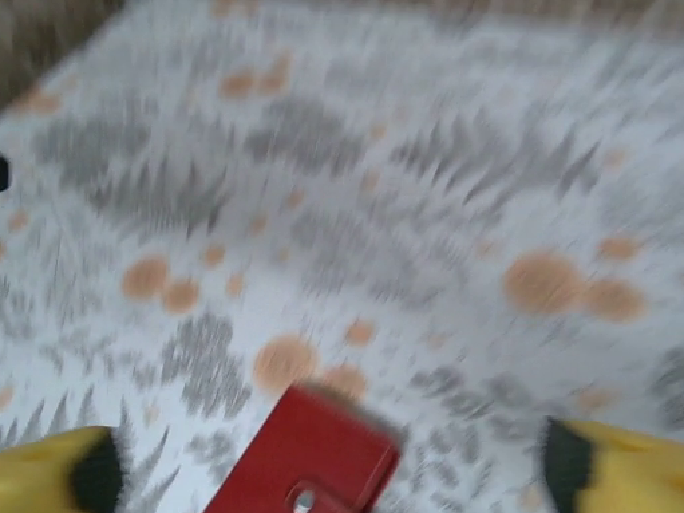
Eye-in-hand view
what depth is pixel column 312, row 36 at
The image puts pixel column 312, row 36 at a depth of 56.2 centimetres.
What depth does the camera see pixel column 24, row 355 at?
The scene depth at pixel column 24, row 355 is 38.9 centimetres.
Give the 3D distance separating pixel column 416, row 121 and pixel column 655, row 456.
From pixel column 416, row 121 to pixel column 655, row 456 it is 40.2 centimetres.
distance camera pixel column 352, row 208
The depth of pixel column 352, row 208 is 40.7 centimetres.
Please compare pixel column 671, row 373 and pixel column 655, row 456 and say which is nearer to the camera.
Looking at pixel column 671, row 373 and pixel column 655, row 456, what sits nearer the lens is pixel column 655, row 456.
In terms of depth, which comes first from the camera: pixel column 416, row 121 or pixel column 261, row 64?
Between pixel column 416, row 121 and pixel column 261, row 64, the one more in the foreground is pixel column 416, row 121.
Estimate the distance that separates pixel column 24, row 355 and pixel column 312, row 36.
In the real scene, pixel column 24, row 355 and pixel column 312, row 36 are separated by 41.5 centimetres, point to point.
